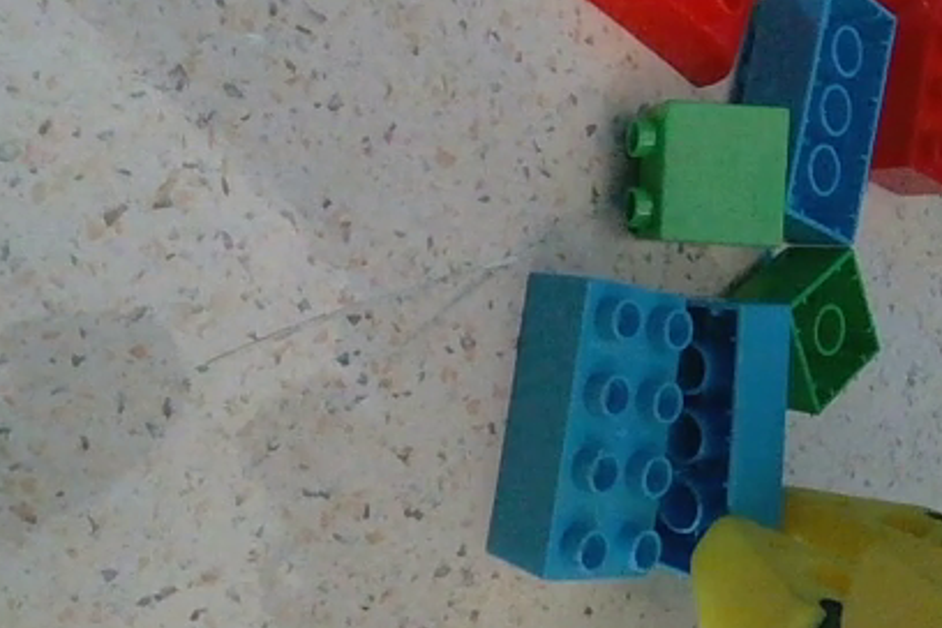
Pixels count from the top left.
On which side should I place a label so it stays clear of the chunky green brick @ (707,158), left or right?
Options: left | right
left
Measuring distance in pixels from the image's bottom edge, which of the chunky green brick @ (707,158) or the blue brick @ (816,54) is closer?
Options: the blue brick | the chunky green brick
the chunky green brick
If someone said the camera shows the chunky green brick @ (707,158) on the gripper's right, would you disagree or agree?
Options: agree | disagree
agree
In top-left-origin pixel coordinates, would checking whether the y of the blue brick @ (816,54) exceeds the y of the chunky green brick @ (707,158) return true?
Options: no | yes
no
